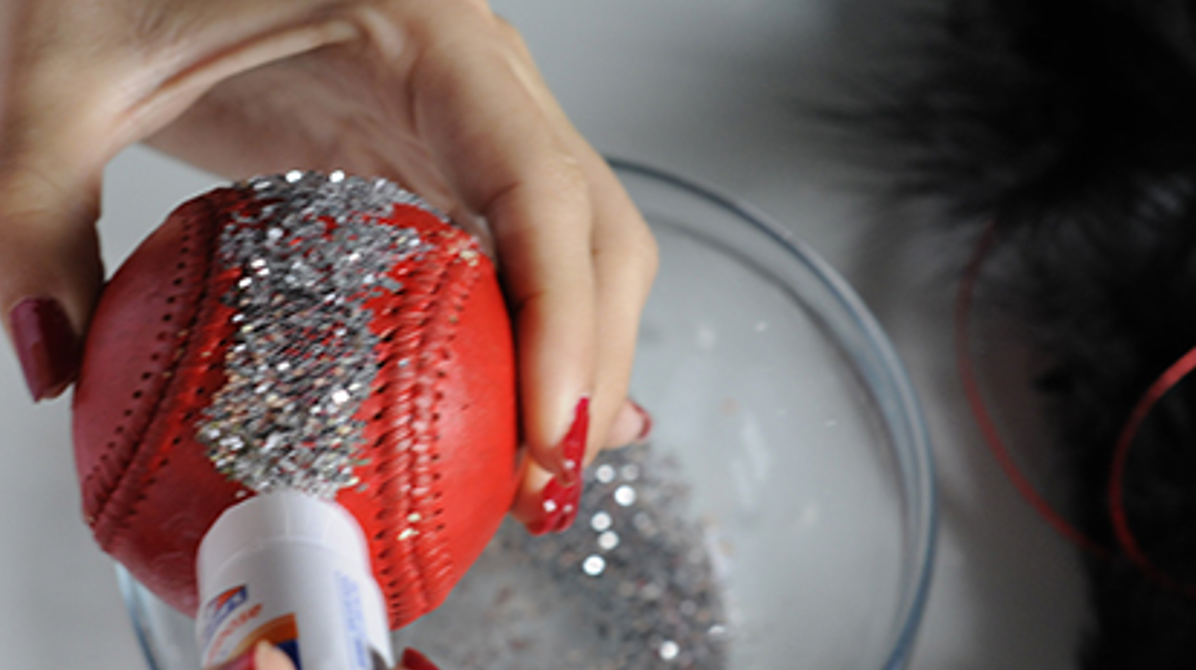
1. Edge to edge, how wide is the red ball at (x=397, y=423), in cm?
about 7.5 cm
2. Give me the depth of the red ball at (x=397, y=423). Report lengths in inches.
about 11.3 in
